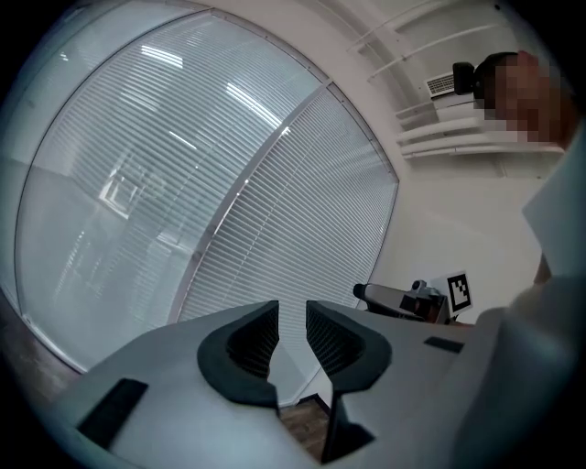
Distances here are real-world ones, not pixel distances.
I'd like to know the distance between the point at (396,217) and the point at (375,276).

60.5 centimeters

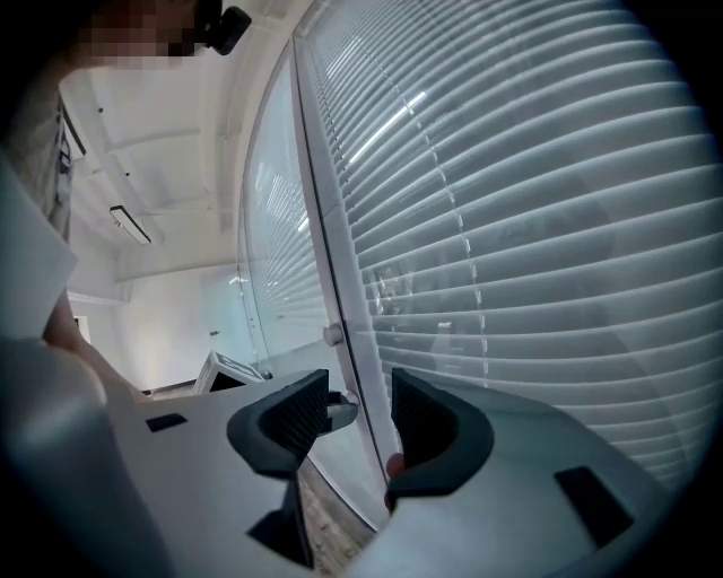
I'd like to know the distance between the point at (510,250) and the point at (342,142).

25.5 centimeters

